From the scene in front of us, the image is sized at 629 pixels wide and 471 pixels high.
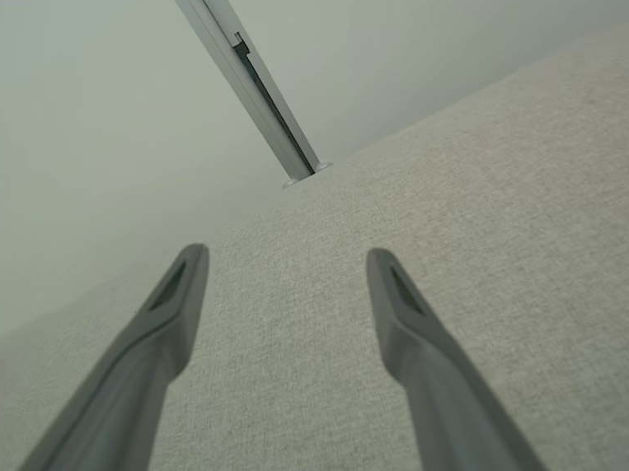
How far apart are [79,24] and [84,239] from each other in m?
0.417

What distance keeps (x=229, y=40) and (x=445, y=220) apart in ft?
1.655

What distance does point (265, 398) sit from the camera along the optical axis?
22.4cm

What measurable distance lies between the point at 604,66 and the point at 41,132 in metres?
0.797

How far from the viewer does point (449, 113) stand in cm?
40.0

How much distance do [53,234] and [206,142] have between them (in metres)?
0.400

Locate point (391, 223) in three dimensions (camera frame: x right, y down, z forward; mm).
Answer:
(53, -9, 288)

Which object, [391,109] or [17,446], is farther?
[391,109]

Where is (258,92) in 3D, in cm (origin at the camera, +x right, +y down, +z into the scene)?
(-9.3, -23.7, 66.6)

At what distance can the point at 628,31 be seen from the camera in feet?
1.151

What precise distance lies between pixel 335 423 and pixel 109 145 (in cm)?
67.8

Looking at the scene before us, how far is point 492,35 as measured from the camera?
610 millimetres

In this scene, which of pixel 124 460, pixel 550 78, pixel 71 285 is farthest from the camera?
pixel 71 285

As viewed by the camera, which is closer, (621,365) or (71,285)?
(621,365)

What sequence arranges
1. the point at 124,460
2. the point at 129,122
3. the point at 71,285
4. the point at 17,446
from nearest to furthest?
1. the point at 124,460
2. the point at 17,446
3. the point at 129,122
4. the point at 71,285

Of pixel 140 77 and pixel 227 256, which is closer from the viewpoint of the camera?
pixel 227 256

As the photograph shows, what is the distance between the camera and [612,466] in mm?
139

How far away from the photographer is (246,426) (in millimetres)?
215

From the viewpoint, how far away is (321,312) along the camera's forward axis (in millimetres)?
251

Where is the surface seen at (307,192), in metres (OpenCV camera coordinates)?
(-0.007, -0.043, 0.404)

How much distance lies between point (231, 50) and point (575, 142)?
20.36 inches

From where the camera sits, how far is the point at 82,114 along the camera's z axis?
669 millimetres

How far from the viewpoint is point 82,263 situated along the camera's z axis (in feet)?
2.805
